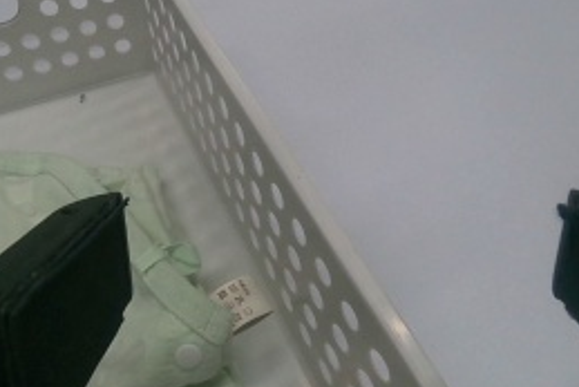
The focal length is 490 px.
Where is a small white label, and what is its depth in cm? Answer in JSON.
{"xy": [238, 294], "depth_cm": 20.6}
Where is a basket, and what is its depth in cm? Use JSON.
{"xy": [99, 81], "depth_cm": 28.1}
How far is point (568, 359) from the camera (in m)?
0.20
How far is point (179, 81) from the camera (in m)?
0.24
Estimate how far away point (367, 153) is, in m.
0.26
